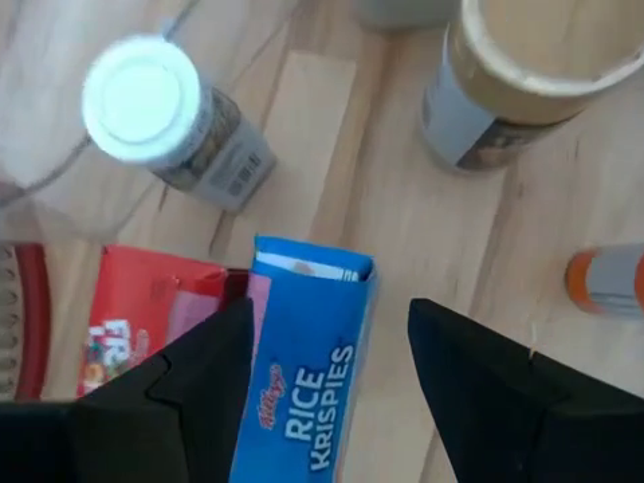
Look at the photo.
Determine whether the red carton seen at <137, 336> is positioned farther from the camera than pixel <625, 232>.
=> No
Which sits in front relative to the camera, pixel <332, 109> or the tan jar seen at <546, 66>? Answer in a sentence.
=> Of pixel <332, 109> and the tan jar seen at <546, 66>, nearest the camera position is the tan jar seen at <546, 66>.
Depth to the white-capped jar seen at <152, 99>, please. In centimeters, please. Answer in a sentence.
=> Looking through the camera, the white-capped jar seen at <152, 99> is about 14.6 cm away.
